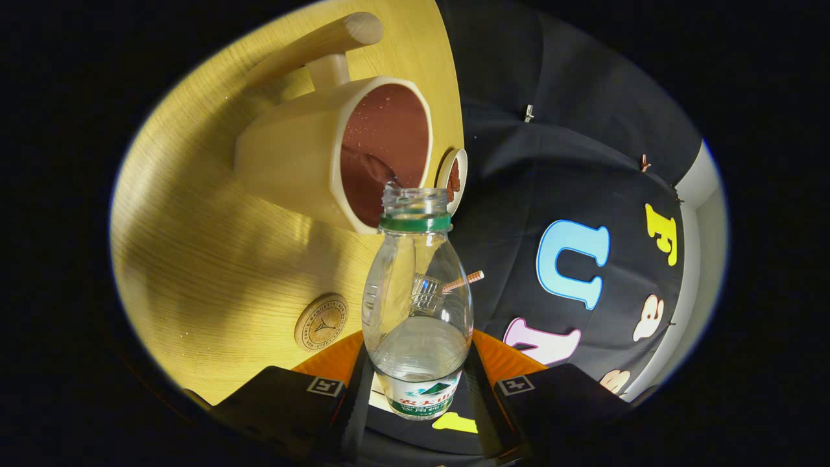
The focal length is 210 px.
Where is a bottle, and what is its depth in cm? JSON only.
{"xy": [416, 318], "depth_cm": 8.7}
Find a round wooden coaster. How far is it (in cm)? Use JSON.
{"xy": [321, 322], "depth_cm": 26.1}
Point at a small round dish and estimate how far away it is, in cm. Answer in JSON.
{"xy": [459, 154], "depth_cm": 54.5}
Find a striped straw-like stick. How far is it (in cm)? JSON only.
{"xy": [448, 287], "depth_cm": 8.9}
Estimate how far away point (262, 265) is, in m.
0.162
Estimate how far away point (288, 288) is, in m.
0.199
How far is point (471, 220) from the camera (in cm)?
69.5
